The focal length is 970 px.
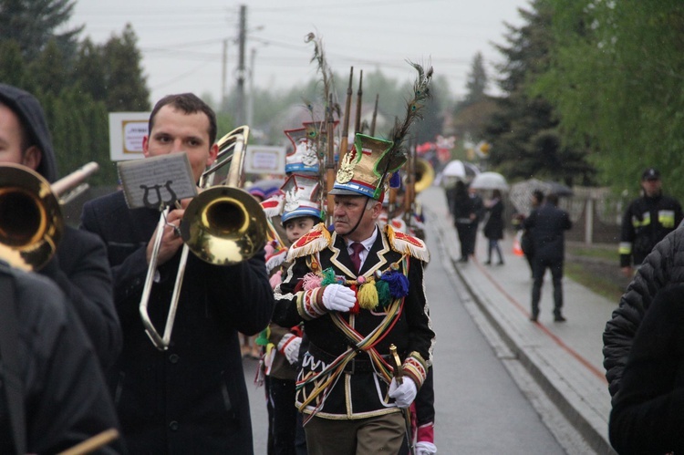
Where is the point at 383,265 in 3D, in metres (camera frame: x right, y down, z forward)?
(0.20, 0.18, 4.62)

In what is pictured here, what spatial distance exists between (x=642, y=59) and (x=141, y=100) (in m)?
32.0

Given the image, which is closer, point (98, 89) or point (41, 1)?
point (41, 1)

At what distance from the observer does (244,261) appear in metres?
3.14

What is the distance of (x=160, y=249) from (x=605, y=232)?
92.8ft

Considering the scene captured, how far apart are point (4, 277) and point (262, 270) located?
5.22 feet

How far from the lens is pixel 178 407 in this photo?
10.3ft

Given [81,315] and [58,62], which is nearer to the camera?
[81,315]

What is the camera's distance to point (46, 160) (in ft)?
7.30

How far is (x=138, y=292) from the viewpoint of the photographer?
3.02m

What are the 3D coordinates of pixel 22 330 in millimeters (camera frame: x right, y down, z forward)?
(-591, 191, 1788)

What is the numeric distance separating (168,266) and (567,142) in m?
18.3

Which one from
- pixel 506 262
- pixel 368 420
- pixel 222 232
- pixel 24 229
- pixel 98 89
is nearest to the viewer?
pixel 24 229

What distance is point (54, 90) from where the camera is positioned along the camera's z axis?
1401 inches

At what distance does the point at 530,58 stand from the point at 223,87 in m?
27.6

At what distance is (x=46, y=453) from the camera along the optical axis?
5.96 ft

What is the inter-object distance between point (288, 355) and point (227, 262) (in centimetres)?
266

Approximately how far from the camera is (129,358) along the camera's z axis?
3.14 m

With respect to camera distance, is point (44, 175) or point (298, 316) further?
point (298, 316)

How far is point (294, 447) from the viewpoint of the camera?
5645mm

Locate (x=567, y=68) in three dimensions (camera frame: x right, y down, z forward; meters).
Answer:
(3.86, -2.71, 16.52)

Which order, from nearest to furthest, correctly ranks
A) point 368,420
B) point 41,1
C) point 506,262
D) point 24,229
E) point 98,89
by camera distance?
point 24,229, point 368,420, point 506,262, point 41,1, point 98,89

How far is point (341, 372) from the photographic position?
4477 mm
